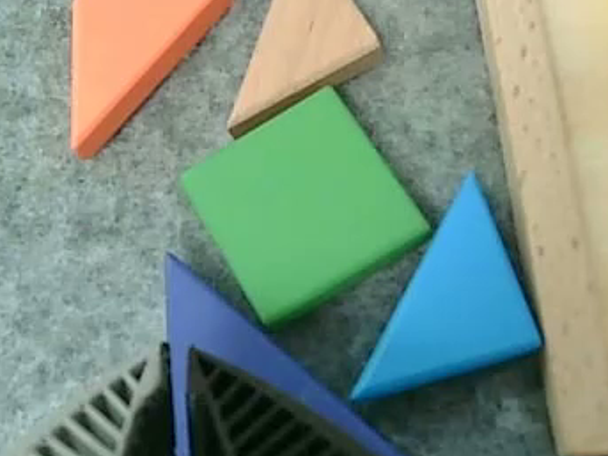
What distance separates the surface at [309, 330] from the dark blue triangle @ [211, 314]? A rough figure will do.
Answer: In the real scene, the surface at [309, 330] and the dark blue triangle @ [211, 314] are separated by 2 cm, point to point.
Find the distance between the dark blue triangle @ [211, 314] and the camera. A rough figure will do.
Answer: The dark blue triangle @ [211, 314] lies at roughly 14 cm from the camera.
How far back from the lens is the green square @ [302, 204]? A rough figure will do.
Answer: The green square @ [302, 204] lies at roughly 15 cm from the camera.
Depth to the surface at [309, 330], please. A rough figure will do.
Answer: From where the picture was taken, the surface at [309, 330] is about 16 cm away.
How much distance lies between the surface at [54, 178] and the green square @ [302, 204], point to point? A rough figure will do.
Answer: A string stretched from the surface at [54, 178] to the green square @ [302, 204] would measure 5 cm.
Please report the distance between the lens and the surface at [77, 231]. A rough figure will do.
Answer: The surface at [77, 231] has a depth from the camera of 16 cm.
